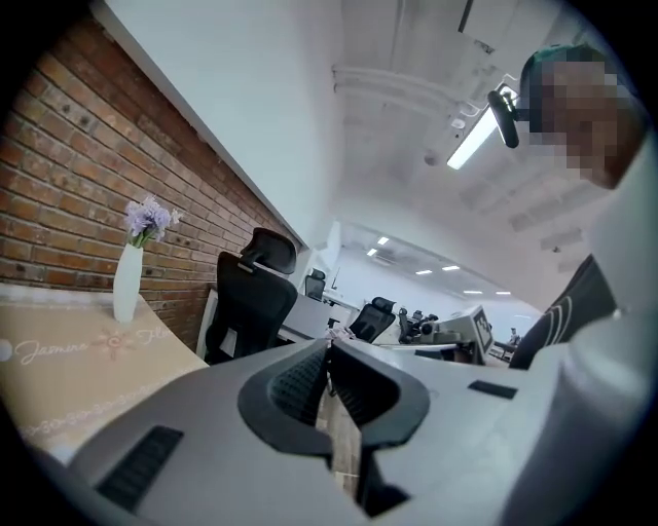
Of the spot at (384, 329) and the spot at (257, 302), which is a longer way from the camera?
the spot at (384, 329)
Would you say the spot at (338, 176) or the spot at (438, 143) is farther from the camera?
the spot at (338, 176)
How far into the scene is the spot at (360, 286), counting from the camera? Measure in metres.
5.68 m
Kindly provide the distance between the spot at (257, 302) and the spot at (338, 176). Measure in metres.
2.60 m
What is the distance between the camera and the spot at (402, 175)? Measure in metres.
2.46 m
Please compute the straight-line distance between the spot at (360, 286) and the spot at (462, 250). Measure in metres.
3.67 m
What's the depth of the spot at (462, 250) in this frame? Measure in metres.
2.50 m
